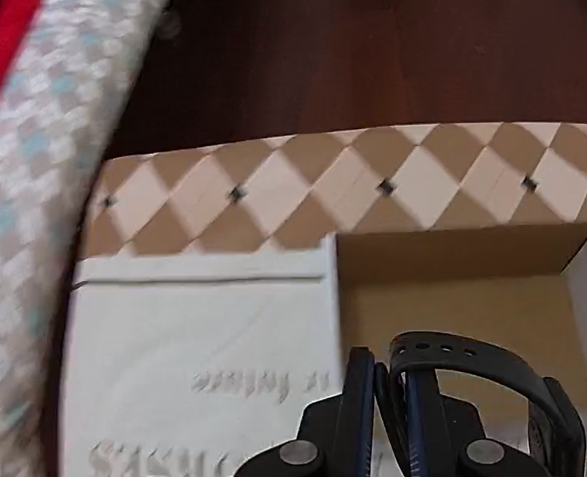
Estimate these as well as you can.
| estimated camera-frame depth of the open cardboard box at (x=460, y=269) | 12.2 inches |
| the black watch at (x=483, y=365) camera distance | 4.3 inches |
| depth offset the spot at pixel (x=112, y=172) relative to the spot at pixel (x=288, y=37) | -30.6 inches |
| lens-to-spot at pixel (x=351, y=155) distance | 15.3 inches |
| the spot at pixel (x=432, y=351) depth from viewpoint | 4.5 inches |
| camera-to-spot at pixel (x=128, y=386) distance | 12.4 inches |
